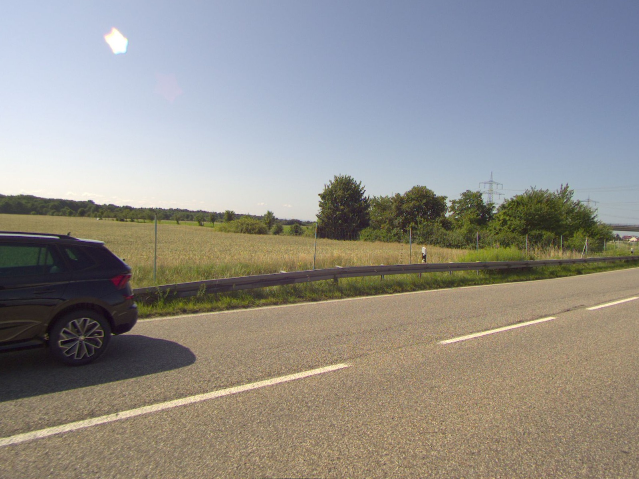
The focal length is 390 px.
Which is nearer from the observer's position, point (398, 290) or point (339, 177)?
point (398, 290)

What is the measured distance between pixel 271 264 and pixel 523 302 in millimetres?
9925

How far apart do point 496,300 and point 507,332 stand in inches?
146

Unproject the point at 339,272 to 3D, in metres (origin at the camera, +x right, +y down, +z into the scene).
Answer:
(0.56, 0.91, 11.33)

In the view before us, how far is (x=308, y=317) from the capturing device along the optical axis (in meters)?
7.76

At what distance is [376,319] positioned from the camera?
7814 mm

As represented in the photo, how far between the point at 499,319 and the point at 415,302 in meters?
2.27

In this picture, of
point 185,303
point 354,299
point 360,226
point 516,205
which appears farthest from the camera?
point 360,226

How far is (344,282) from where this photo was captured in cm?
1171

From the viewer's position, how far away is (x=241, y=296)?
29.3ft

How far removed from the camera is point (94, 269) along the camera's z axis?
196 inches

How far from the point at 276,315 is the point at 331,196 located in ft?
167

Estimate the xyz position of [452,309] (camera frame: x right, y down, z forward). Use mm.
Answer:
(3010, 1526, 9106)

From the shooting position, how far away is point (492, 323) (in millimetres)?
7786

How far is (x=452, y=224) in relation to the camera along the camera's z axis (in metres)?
46.6

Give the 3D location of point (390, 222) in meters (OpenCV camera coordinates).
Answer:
(9.41, -2.17, 52.86)

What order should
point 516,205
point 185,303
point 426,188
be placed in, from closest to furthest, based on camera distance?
1. point 185,303
2. point 516,205
3. point 426,188

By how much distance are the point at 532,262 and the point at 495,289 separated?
9.23 meters

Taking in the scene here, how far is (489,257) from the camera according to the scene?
1757cm

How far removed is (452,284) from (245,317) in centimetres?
862

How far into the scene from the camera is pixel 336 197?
200 ft

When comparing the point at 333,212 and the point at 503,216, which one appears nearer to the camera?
the point at 503,216

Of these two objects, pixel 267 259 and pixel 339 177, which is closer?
pixel 267 259
